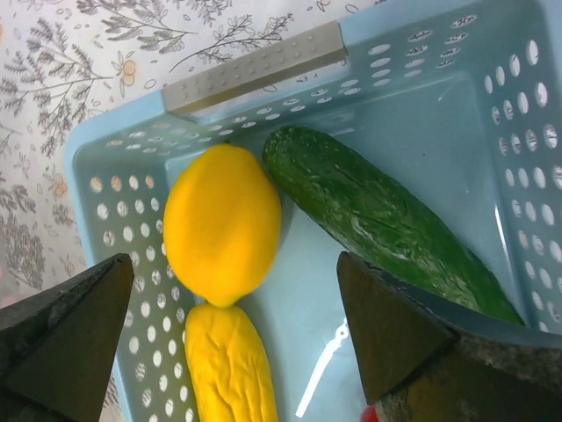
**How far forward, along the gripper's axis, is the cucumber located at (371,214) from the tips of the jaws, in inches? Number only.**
1.3

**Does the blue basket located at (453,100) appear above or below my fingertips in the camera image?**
Above

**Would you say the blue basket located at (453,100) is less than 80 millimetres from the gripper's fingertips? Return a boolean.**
False

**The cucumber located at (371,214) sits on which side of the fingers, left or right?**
right

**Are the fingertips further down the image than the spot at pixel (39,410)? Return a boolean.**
False

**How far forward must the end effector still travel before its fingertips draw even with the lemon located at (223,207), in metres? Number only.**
0.046

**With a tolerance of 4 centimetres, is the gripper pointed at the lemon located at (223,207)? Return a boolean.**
True

